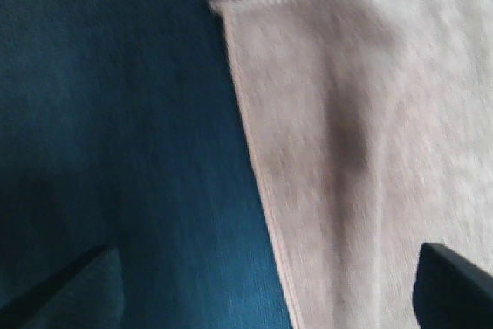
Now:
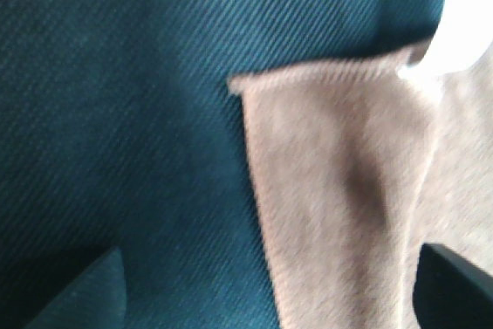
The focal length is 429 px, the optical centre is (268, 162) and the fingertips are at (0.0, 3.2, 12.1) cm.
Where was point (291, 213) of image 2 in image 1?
[277, 134]
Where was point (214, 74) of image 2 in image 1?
out of view
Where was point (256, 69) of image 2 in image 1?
out of view
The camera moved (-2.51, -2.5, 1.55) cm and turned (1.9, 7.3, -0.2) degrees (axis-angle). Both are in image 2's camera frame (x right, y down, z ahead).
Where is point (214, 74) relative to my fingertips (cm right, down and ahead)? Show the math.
In image 1: out of view, so can't triangulate
Depth ≈ 12.0 cm
Right of the camera = (x - centre x) × depth / focal length = (214 - 268) × 12.0 / 429 = -1.5 cm
Down from the camera = (y - centre y) × depth / focal length = (74 - 162) × 12.0 / 429 = -2.5 cm
Offset = (right, down, depth) - fingertips = (-1.5, -2.5, 12.0) - (0.0, 3.2, 12.1) = (-1.5, -5.7, -0.1) cm
Between the fingers? no
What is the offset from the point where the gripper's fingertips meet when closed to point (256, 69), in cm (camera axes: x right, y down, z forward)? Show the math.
In image 1: out of view, so can't triangulate
Depth ≈ 12.6 cm
Right of the camera = (x - centre x) × depth / focal length = (256 - 268) × 12.6 / 429 = -0.4 cm
Down from the camera = (y - centre y) × depth / focal length = (69 - 162) × 12.6 / 429 = -2.7 cm
Offset = (right, down, depth) - fingertips = (-0.4, -2.7, 12.6) - (0.0, 3.2, 12.1) = (-0.4, -5.9, 0.5) cm
Between the fingers? no
